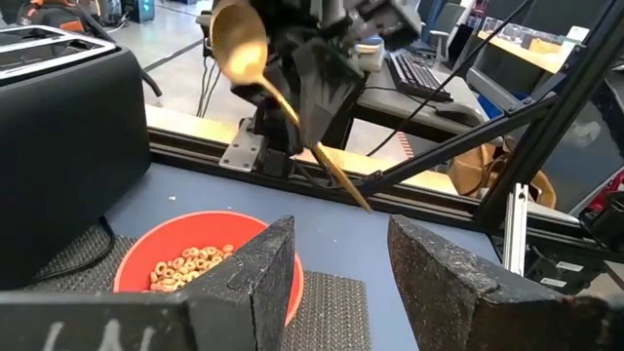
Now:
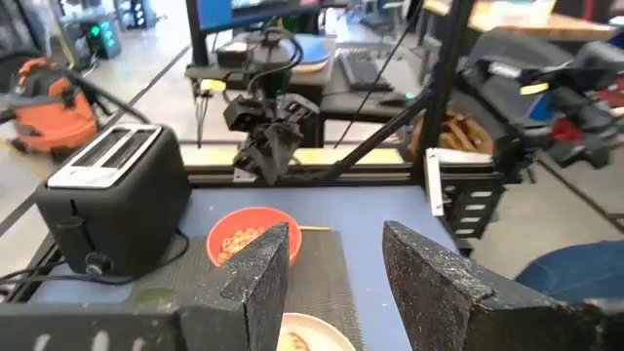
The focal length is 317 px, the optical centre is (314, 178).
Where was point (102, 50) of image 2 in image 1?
[135, 12]
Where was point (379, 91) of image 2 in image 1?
[438, 100]
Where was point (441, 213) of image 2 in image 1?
hidden
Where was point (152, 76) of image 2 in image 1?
[178, 48]
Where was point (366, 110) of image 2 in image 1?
[421, 118]
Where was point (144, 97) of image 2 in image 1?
[163, 66]
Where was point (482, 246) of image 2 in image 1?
hidden
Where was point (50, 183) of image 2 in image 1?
out of view
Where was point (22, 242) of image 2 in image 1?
out of view
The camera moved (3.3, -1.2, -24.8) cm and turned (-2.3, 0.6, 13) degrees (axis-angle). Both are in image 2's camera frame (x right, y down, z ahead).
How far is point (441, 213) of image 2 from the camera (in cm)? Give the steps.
Same point in image 1: hidden, so can't triangulate
Estimated depth ≈ 68.8 cm
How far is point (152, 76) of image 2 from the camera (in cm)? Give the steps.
Same point in image 1: (178, 48)
Lens distortion: small
Corrected for the turn = (178, 48) rotated by (2.3, -0.6, -13) degrees = (144, 68)
Shift in x = 144 − 152 = -8 px, too small to triangulate
Estimated depth ≈ 372.4 cm
